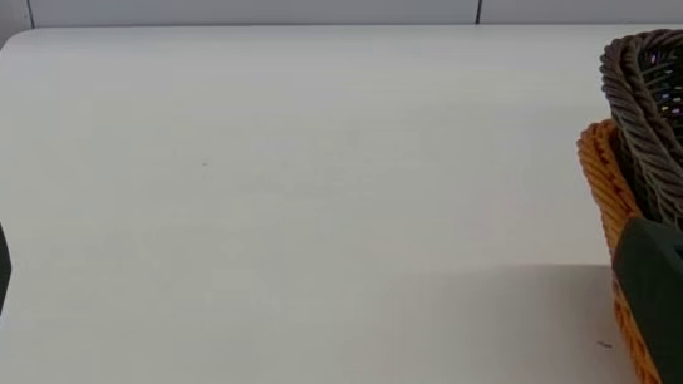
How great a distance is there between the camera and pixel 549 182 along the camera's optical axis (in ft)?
1.783

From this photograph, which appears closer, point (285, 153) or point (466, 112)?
point (285, 153)

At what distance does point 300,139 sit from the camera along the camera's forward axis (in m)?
0.574

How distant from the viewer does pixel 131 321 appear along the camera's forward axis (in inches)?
16.23

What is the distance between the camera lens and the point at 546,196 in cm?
52.9

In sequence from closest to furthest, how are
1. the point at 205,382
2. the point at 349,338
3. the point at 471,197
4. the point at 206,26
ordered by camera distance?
the point at 205,382, the point at 349,338, the point at 471,197, the point at 206,26

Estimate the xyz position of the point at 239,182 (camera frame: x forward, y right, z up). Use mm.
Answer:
(527, -68, 5)

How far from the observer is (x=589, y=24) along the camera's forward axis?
2.492ft

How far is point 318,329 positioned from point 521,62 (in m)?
0.362

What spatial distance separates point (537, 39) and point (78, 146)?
15.86 inches

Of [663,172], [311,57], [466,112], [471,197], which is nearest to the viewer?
[663,172]

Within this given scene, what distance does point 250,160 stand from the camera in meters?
0.549

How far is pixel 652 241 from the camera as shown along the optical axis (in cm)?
11.6

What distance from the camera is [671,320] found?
4.30 inches

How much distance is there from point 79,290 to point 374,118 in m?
0.261

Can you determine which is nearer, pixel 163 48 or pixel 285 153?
pixel 285 153

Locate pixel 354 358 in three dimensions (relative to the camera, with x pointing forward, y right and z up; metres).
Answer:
(0.400, 0.006, -0.083)

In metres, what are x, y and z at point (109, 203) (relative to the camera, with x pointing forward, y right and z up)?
(0.499, -0.146, -0.008)

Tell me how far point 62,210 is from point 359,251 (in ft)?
0.610

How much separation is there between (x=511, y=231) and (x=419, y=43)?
26.6 centimetres

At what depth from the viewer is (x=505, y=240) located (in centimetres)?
48.8

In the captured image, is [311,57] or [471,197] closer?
[471,197]

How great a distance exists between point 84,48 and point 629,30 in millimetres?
474
